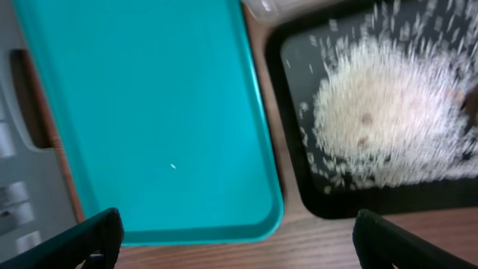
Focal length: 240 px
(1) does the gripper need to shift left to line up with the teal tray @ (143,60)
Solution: yes
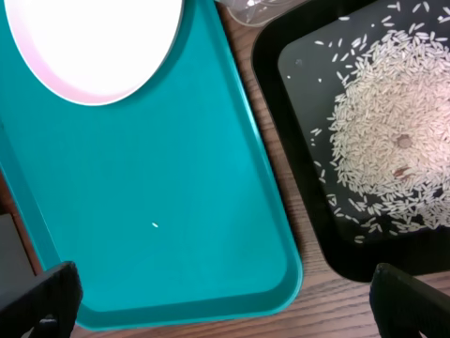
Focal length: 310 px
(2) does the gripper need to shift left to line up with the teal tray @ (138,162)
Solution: yes
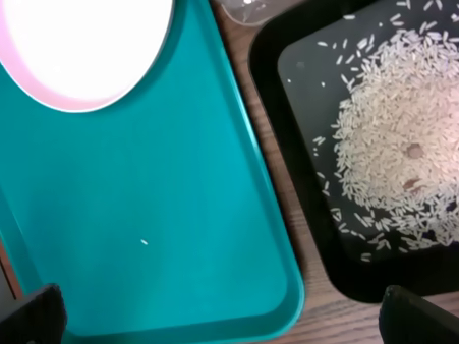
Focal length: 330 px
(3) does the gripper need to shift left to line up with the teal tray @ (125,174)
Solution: yes
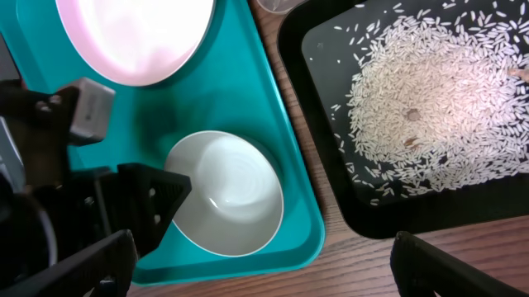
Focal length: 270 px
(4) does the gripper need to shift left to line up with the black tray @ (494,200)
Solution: no
